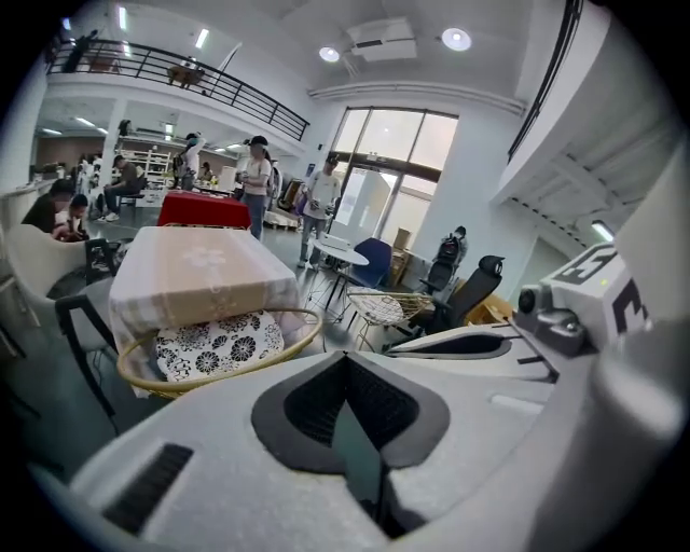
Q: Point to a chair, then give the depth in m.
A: [216, 344], 0.43 m
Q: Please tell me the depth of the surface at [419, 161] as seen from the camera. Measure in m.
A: About 3.38 m from the camera.
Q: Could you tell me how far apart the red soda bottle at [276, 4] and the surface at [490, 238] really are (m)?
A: I can't find the red soda bottle in this picture.
